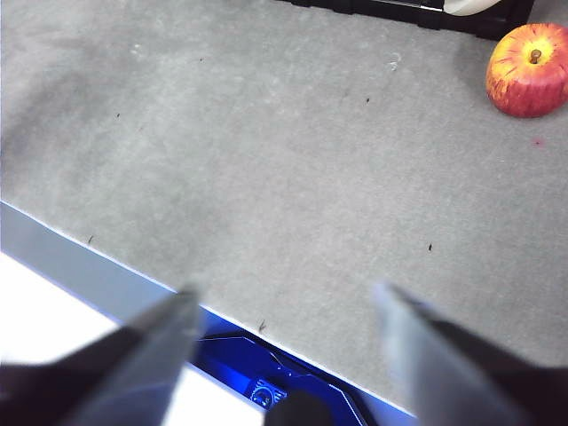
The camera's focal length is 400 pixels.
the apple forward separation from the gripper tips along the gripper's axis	24 cm
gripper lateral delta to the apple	right: 20 cm
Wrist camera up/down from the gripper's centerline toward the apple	up
